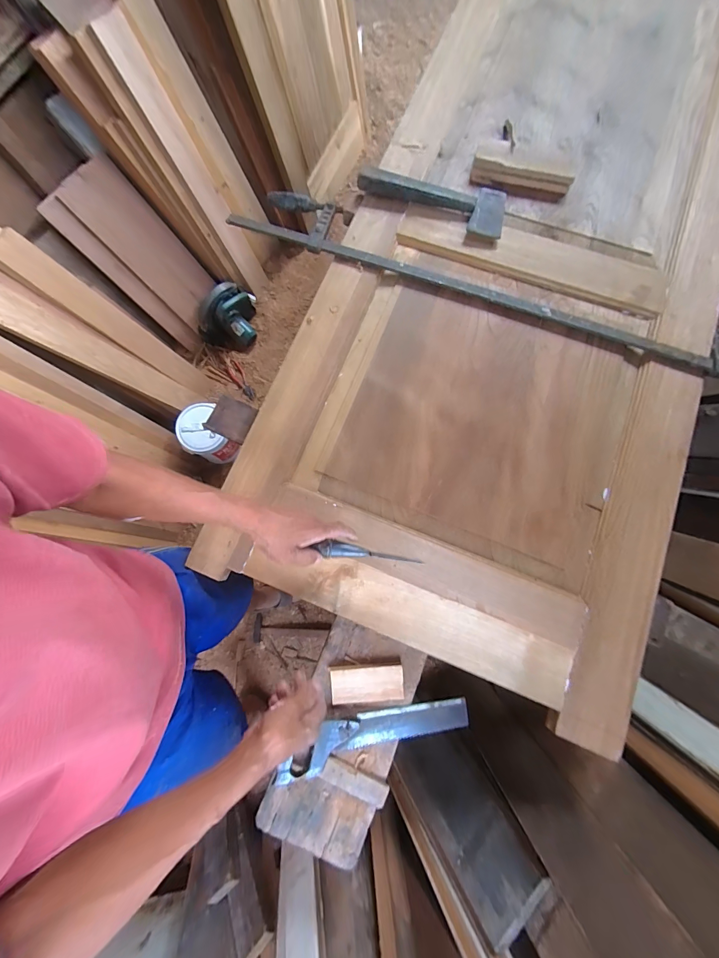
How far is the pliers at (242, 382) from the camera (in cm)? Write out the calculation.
Opposite edges: (228, 358), (253, 401)
Actual size across the view ≈ 20.8 cm
Apparent size = √((253 - 228)² + (401 - 358)²) = 50 px
Focal length ≈ 340 px
Depth = focal length · actual size / apparent size = 340 · 20.8 / 50 = 141.4 cm
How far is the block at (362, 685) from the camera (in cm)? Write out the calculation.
Opposite edges: (330, 686), (403, 684)
Actual size across the view ≈ 13.5 cm
Apparent size = √((403 - 330)² + (686 - 684)²) = 73 px
Depth = focal length · actual size / apparent size = 340 · 13.5 / 73 = 62.9 cm
